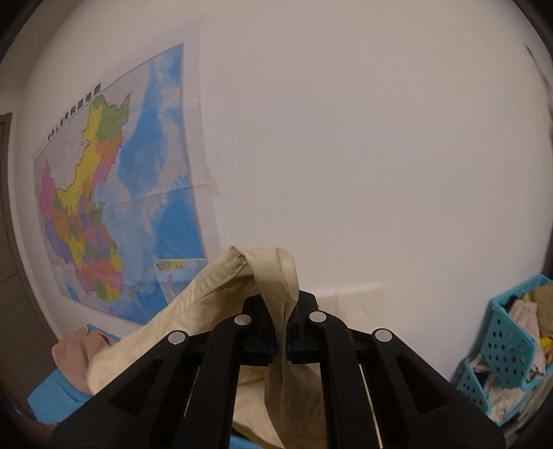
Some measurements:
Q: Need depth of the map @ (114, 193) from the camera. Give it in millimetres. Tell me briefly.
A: Depth: 347 millimeters.
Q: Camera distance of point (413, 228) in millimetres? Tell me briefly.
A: 244 millimeters or so.
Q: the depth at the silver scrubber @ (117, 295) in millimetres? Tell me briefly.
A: This image doesn't seem to have a silver scrubber in it.
